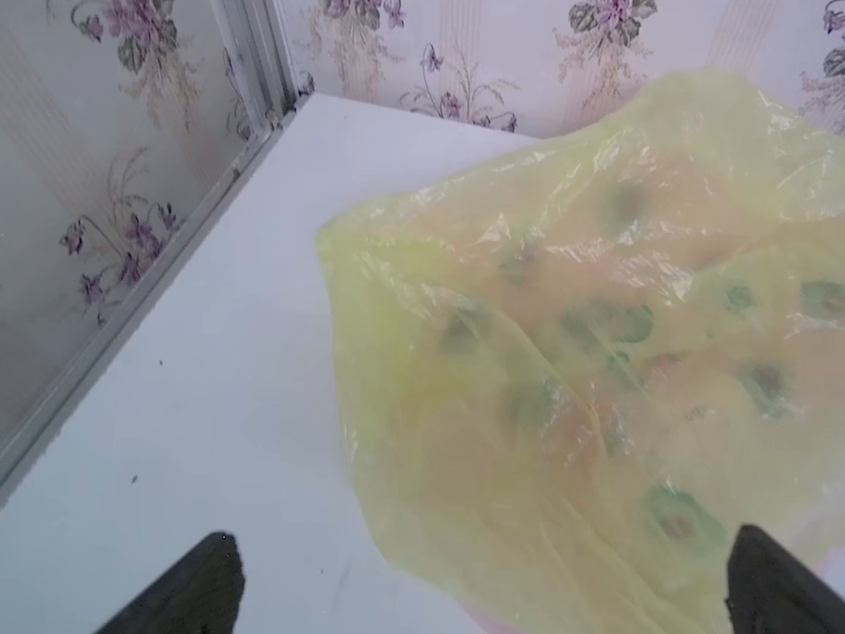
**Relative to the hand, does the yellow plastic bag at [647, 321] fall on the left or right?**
Right.

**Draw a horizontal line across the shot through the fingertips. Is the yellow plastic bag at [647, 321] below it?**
No.

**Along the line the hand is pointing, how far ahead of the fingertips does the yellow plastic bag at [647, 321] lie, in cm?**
22.6 centimeters.

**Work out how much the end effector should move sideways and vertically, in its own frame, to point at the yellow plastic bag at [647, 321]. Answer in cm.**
11.2 centimeters right / 9.2 centimeters down.

